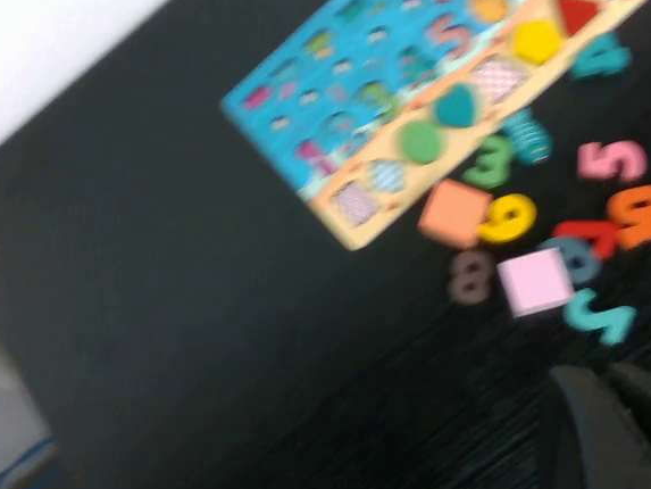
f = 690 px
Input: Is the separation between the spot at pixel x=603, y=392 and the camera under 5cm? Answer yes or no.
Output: No.
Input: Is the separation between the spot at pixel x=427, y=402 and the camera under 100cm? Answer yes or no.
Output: Yes.
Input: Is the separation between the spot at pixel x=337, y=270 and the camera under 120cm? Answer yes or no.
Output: Yes.
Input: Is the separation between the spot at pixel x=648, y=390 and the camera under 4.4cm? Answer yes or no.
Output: No.
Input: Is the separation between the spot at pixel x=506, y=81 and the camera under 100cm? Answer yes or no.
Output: Yes.
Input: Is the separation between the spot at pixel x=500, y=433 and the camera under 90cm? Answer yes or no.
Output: Yes.
